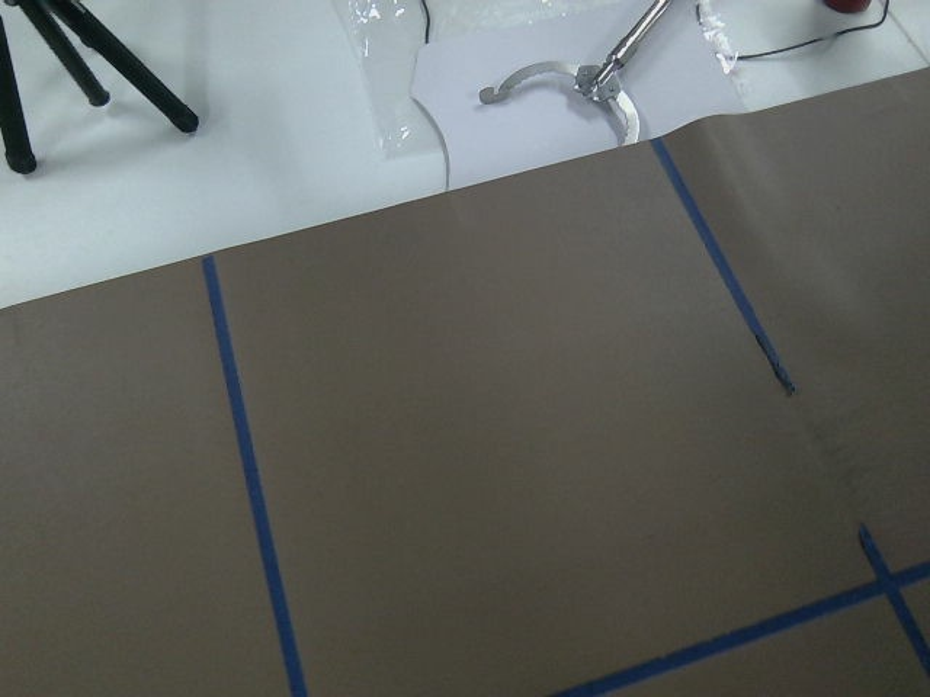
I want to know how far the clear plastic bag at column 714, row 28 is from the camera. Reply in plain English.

In this image, the depth of the clear plastic bag at column 714, row 28 is roughly 784 mm.

